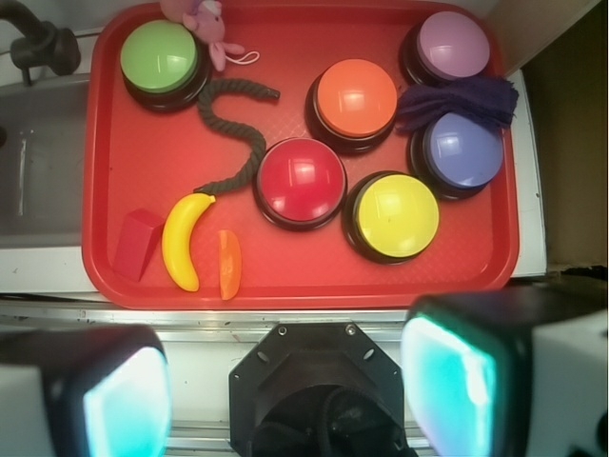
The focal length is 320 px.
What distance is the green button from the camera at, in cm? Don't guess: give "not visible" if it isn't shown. 27.1
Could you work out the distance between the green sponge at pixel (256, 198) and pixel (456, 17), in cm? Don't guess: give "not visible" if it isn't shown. not visible
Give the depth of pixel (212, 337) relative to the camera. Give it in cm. 28.7
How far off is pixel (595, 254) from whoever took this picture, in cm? 25.7
